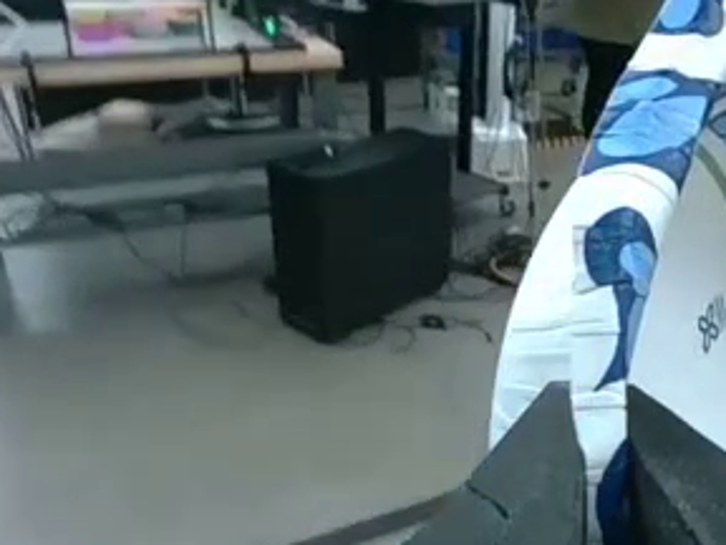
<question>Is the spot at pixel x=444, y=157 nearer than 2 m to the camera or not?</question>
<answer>No.</answer>
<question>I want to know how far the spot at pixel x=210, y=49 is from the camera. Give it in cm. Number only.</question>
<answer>271.7</answer>
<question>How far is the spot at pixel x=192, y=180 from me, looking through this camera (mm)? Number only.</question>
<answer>3144</answer>
